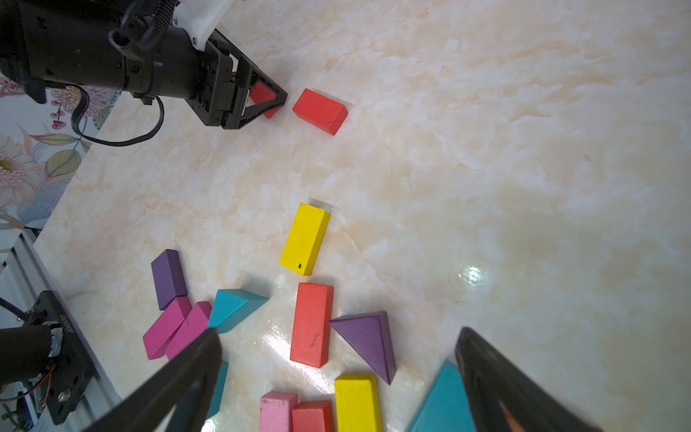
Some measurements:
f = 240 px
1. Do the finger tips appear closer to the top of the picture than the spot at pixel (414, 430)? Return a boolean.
true
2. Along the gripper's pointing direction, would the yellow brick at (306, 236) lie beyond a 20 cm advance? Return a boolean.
false
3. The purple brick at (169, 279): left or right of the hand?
left
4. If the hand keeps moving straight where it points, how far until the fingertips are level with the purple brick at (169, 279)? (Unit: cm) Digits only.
15.4
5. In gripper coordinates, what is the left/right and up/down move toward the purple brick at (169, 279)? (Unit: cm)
left: 19.9, down: 11.0
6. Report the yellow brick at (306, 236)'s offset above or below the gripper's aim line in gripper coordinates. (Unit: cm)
down: 3.8
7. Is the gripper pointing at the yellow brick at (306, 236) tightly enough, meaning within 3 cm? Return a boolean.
false
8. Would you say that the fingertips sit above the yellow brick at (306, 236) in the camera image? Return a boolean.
false
